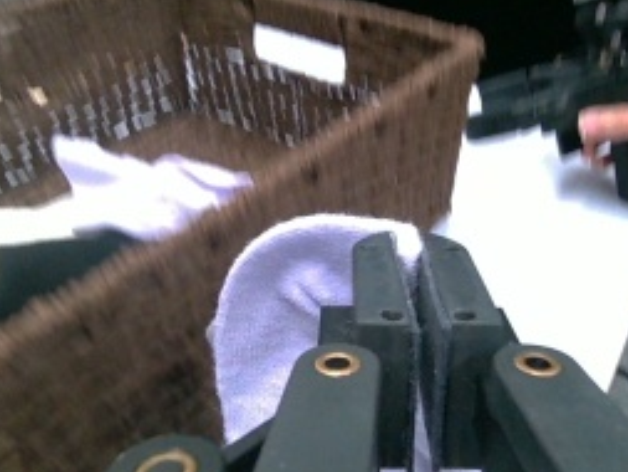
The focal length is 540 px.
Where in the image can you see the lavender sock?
[289,289]

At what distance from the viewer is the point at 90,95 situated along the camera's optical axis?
0.403 meters

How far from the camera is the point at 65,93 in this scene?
38.8cm

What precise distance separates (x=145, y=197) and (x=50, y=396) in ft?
0.531

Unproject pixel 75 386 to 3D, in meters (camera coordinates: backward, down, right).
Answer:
(-0.154, 0.042, -0.066)

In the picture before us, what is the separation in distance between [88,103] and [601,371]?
382 mm

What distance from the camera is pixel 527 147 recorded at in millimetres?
465

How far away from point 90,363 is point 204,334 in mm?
46

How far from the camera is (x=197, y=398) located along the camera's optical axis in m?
0.206

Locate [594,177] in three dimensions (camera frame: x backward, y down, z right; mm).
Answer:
(-427, -48, 230)

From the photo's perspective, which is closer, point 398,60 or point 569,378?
point 569,378

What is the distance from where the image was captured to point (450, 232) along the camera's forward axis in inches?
14.53

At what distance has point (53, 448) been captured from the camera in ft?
0.516

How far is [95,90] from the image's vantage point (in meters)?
0.406

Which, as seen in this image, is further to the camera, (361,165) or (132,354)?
(361,165)

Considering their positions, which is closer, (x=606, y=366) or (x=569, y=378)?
(x=569, y=378)

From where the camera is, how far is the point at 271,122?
0.432 meters

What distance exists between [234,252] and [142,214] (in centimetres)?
11.8
